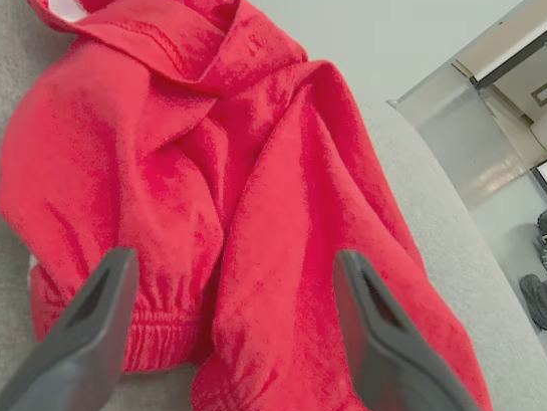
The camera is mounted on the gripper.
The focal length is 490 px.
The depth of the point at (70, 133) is 143 millimetres.
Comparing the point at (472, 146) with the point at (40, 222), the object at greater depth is the point at (472, 146).
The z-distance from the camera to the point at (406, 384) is 74 millimetres.
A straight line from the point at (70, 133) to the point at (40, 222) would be 31 millimetres long.
